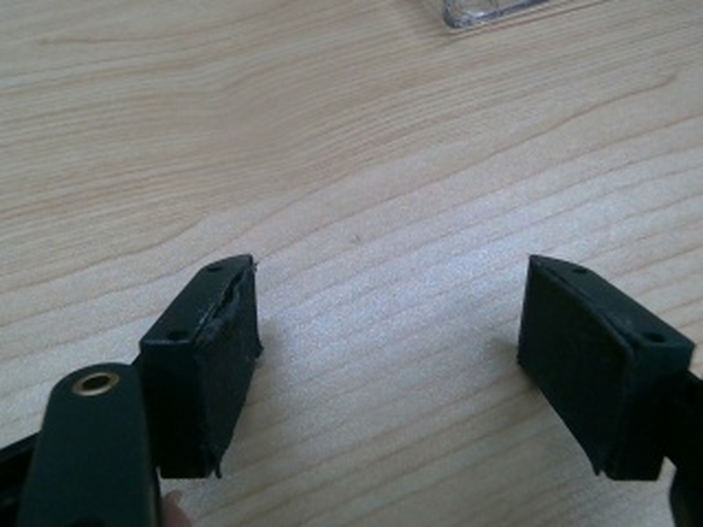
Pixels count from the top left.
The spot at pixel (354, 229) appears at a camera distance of 12.4 cm.
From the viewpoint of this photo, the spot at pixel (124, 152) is 13.6 cm away.
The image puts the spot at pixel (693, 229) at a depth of 12.5 cm.
